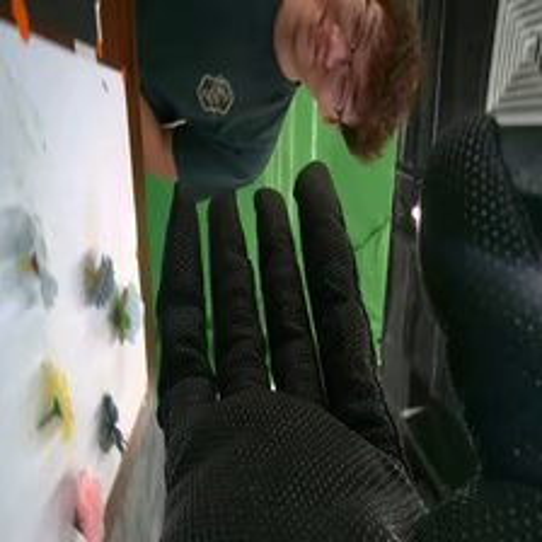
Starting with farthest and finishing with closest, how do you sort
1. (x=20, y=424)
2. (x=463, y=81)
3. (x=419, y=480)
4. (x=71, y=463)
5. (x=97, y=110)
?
(x=419, y=480) → (x=463, y=81) → (x=97, y=110) → (x=71, y=463) → (x=20, y=424)

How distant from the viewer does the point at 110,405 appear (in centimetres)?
33.1

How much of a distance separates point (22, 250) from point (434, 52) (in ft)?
8.964

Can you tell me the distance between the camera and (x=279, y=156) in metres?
1.368

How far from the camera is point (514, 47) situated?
1482 mm

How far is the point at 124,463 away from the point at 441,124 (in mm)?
2560

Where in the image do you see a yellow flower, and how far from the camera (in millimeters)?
(56, 402), 247 millimeters

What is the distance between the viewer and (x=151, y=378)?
0.481m

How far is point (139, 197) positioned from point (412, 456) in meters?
2.890

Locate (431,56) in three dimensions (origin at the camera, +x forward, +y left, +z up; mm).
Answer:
(2273, -1327, 1002)

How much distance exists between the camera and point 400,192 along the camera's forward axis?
8.549 feet

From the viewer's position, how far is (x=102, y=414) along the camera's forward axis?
32.3 cm

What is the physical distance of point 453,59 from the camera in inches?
81.99

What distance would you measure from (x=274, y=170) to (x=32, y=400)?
121.6 centimetres

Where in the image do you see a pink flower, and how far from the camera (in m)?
(88, 506), 0.256 m

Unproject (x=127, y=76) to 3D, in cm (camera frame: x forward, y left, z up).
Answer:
(40.5, 21.9, 16.2)

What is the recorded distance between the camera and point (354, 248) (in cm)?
145.1

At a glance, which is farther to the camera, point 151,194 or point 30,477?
point 151,194
